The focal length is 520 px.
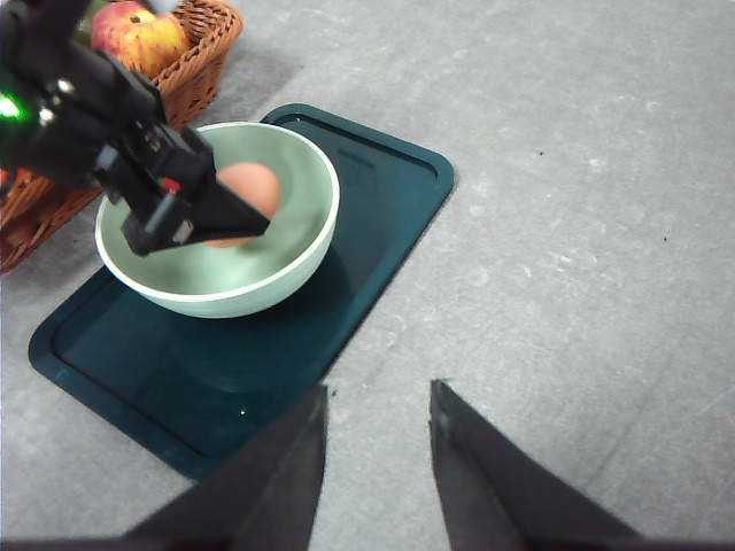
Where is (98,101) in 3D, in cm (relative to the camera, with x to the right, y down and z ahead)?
(-11.7, -7.3, 22.0)

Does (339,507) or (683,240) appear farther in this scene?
(683,240)

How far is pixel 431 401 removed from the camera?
118mm

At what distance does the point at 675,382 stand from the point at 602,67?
292mm

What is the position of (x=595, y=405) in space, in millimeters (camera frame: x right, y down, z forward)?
(119, 72, 284)

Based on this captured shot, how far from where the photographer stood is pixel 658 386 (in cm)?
28.9

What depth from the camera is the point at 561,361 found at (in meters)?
0.299

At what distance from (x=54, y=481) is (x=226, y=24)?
12.77 inches

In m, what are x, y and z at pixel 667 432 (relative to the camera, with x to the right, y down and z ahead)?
(0.153, 0.083, 0.275)

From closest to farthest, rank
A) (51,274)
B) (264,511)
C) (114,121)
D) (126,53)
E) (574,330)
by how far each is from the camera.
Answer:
(264,511)
(114,121)
(574,330)
(51,274)
(126,53)

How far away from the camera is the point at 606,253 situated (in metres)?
0.341

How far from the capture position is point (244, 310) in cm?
28.1

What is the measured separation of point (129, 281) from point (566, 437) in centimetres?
23.8

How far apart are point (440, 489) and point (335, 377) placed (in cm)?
19.1

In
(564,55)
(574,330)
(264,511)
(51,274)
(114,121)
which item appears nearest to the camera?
(264,511)

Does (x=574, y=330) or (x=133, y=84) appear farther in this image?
(x=574, y=330)

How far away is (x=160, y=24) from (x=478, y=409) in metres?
0.345

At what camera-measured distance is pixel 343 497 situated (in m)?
0.261

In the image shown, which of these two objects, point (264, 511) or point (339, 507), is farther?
point (339, 507)

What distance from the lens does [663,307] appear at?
1.042ft

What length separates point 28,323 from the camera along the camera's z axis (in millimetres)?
321

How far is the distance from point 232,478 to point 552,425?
23.4 cm

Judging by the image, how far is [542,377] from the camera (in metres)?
0.294
